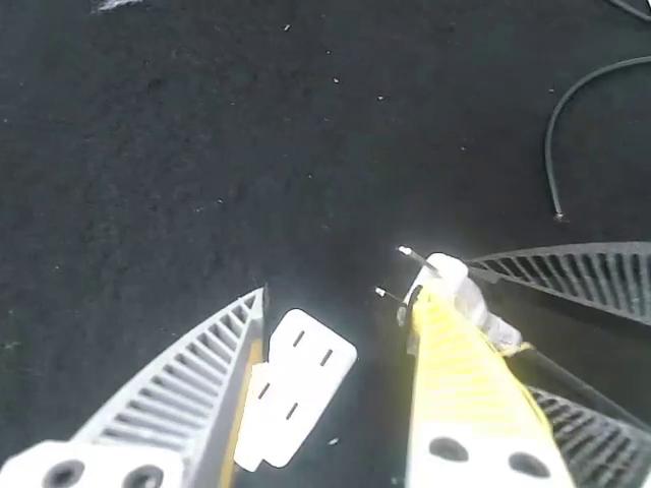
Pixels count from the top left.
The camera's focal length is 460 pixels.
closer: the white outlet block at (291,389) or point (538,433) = point (538,433)
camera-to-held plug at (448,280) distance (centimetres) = 13
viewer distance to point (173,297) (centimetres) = 19
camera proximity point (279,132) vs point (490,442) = point (490,442)
